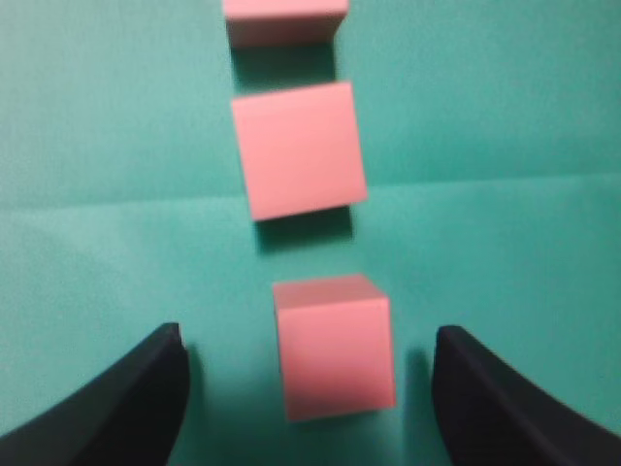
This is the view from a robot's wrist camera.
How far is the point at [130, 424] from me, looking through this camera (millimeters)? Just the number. 75
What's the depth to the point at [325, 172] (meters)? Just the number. 0.120
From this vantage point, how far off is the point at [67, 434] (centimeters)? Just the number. 7.1
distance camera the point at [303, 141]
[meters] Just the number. 0.119
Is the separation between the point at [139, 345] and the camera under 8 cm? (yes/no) No
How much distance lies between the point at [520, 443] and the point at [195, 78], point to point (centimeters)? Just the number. 12.2
